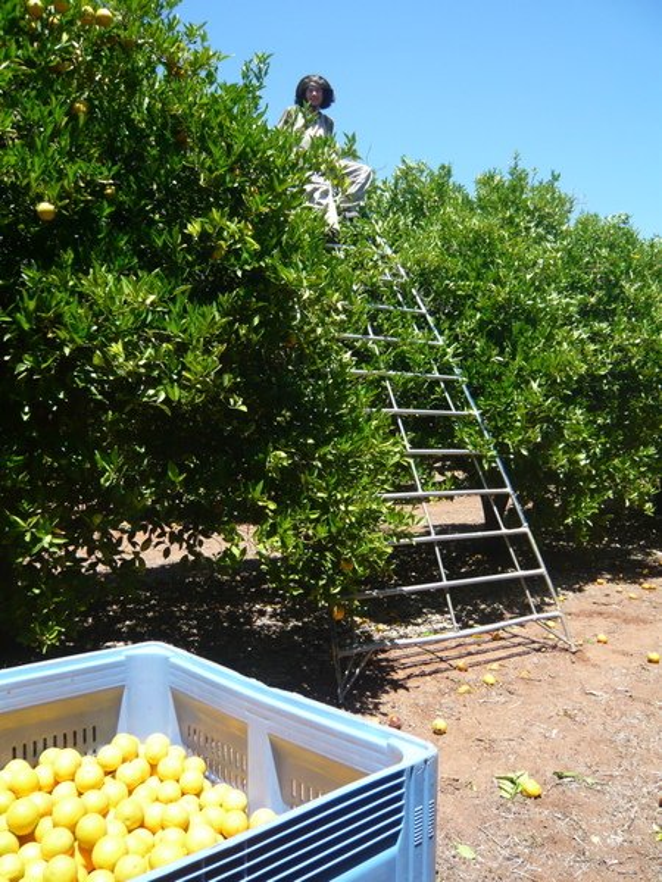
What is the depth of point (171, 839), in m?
1.974
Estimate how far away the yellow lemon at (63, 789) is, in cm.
218.7
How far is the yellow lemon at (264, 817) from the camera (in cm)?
210.5
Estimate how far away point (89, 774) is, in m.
2.252
